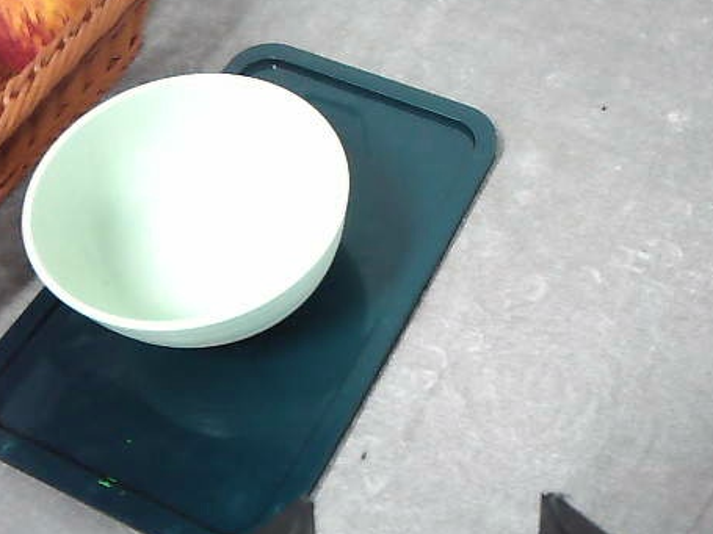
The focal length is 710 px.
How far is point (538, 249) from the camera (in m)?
0.36
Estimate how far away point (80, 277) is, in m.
0.29
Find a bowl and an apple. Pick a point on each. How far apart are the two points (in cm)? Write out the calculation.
Bowl: at (188, 204), depth ≈ 34.3 cm
Apple: at (18, 7), depth ≈ 34.5 cm
Gap in the image plane ≈ 12.8 cm
Depth gap = 34.5 - 34.3 = 0.2 cm
Total distance = √(gap in the image plane² + depth gap²) = √(12.8² + 0.2²) = 12.8 cm
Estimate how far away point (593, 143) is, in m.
0.39
